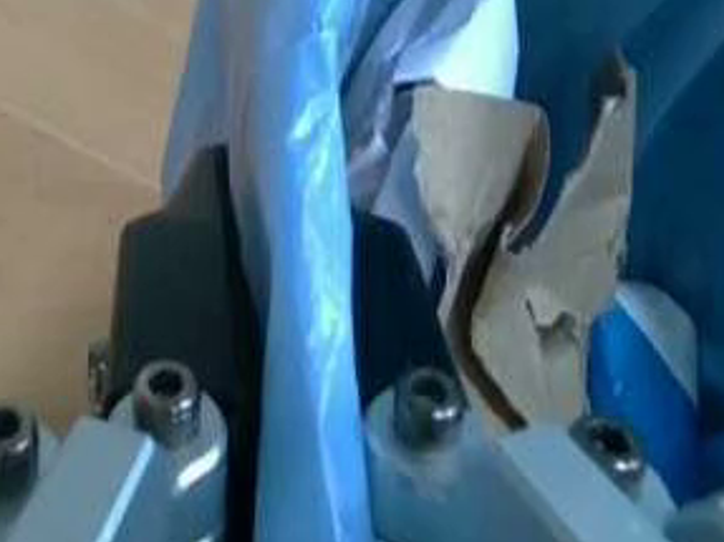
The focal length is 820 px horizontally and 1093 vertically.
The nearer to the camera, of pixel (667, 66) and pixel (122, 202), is pixel (667, 66).
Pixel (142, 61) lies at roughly 501 millimeters from the camera.
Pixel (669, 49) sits 210 millimeters from the camera.
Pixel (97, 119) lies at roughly 475 millimeters from the camera.
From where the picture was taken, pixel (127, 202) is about 461 millimeters away.
